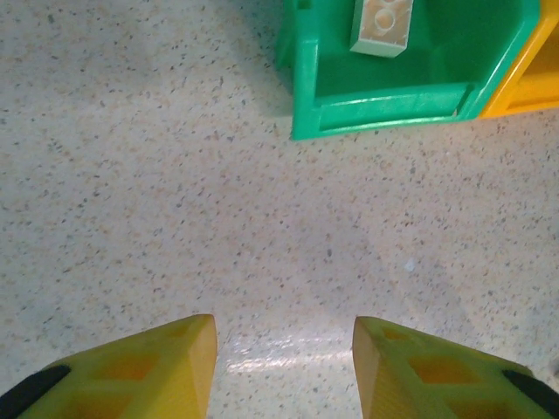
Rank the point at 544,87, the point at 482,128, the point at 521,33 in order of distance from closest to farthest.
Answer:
the point at 521,33 < the point at 544,87 < the point at 482,128

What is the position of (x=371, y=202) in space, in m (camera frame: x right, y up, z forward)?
(0.067, 0.005, 0.246)

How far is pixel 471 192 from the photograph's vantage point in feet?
0.837

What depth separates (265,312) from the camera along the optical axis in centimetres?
24.3

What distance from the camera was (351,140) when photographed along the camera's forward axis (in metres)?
0.239

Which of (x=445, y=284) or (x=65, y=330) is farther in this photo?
(x=445, y=284)

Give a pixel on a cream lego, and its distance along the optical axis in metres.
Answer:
(382,24), 0.210 metres

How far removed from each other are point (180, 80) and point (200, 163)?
0.055 meters

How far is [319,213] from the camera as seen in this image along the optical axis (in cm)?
24.1

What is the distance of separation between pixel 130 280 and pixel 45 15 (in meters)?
0.174

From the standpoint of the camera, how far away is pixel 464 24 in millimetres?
205

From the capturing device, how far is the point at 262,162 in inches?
9.16

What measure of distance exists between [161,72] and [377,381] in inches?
8.50

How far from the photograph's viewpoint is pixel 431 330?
0.859 ft

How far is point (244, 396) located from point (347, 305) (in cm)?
10.0

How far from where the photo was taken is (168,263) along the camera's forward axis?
9.08 inches

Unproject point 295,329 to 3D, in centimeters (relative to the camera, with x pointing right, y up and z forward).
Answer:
(1.2, -8.8, 24.7)

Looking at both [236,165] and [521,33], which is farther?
[236,165]
